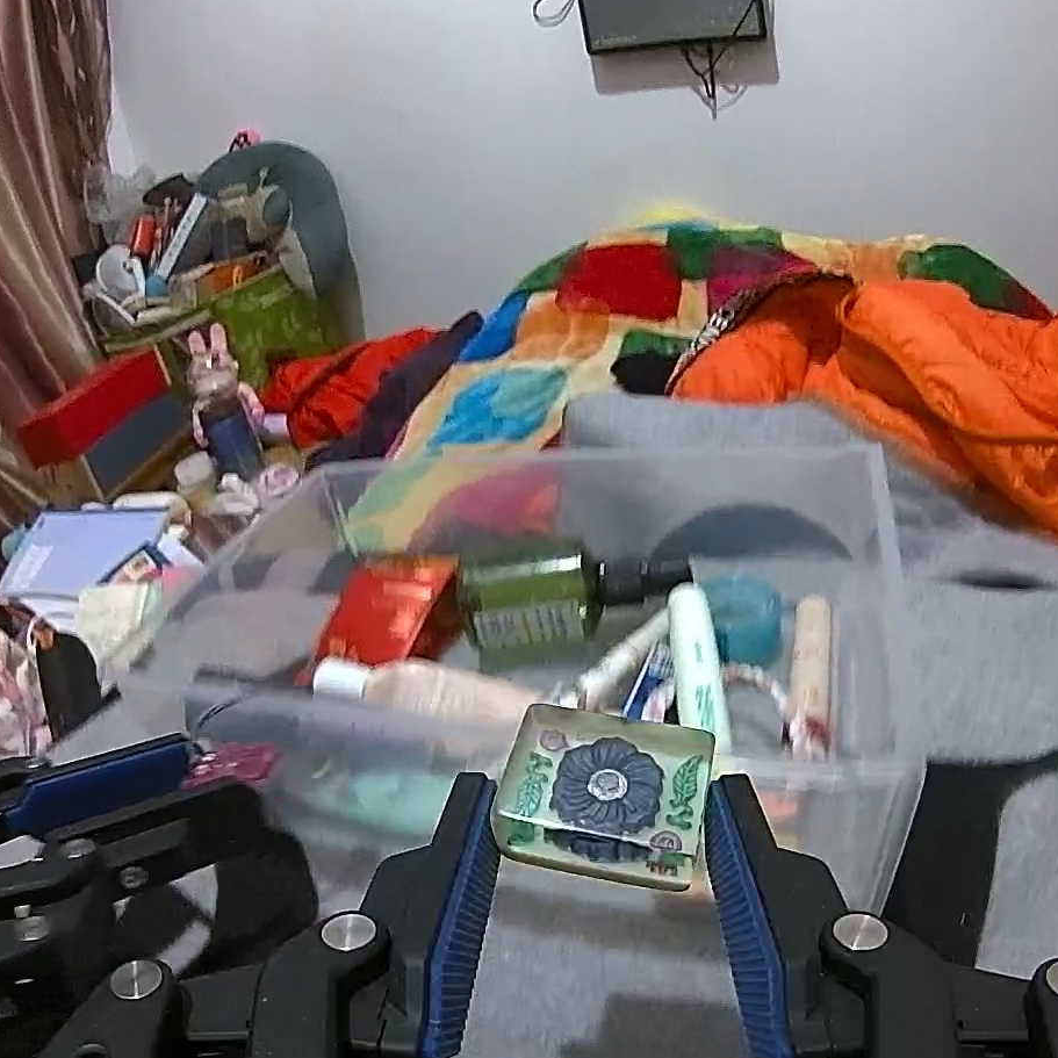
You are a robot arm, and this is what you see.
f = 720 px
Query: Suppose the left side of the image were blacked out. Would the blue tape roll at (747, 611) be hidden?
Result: no
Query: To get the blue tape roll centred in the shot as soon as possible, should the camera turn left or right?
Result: right
